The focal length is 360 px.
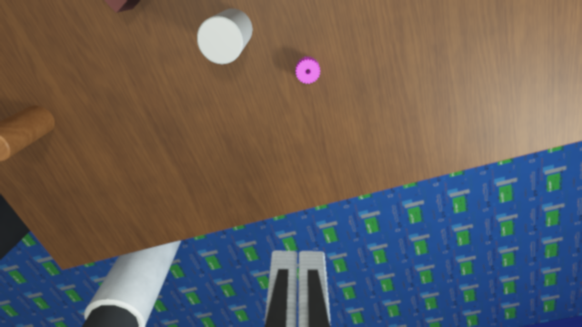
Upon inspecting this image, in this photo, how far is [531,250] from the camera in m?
1.453

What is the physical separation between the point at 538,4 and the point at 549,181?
119.2 centimetres

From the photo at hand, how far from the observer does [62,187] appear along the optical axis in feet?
1.507

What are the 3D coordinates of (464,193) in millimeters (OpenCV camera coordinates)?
(641, 113, 1330)

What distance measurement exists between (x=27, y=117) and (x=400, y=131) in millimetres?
410

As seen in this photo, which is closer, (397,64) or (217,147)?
(397,64)

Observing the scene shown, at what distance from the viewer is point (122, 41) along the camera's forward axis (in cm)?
37.5

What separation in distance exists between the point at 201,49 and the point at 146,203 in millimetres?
251

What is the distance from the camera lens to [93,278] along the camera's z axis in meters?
1.541

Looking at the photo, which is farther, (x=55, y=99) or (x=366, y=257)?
(x=366, y=257)

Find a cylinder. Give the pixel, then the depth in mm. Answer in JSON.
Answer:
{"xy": [225, 35], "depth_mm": 296}

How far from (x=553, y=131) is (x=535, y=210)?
1148 millimetres

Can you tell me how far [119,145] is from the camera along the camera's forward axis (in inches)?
16.98

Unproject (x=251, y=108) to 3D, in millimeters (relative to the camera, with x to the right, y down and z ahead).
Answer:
(-45, -63, 408)

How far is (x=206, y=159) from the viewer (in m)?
0.439

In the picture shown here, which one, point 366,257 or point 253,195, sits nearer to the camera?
point 253,195

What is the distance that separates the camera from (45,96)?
1.324 feet

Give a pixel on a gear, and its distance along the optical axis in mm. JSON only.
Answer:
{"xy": [309, 65], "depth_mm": 368}

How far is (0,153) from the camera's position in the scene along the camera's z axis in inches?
13.81
